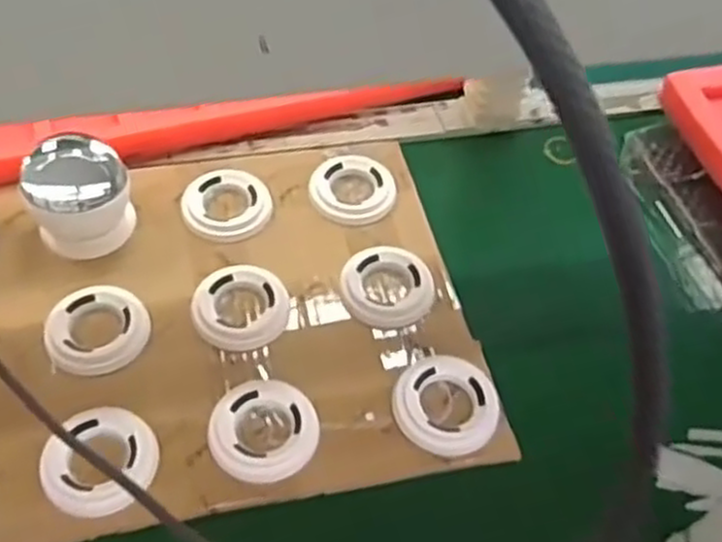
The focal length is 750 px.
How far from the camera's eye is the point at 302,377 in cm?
52.9

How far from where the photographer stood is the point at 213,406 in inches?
20.03

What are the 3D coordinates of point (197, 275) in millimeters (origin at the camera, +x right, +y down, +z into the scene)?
(-127, 6, 580)

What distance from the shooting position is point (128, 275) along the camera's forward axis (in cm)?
57.8

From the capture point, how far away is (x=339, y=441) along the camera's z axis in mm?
502

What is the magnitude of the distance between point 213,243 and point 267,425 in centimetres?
16.8

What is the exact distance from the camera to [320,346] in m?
0.546

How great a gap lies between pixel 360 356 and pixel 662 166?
360 mm

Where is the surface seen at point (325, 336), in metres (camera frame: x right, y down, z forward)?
(-0.027, 0.050, 0.551)

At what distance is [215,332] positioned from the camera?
21.39 inches

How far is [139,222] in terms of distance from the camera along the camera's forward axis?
0.605m

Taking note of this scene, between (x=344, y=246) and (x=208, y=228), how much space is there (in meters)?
0.110

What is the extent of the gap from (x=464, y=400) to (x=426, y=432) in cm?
3.8

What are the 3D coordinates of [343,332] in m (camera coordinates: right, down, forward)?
(-0.014, 0.048, 0.554)

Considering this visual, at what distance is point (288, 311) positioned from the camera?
0.558 m

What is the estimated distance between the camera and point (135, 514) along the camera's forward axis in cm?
46.4
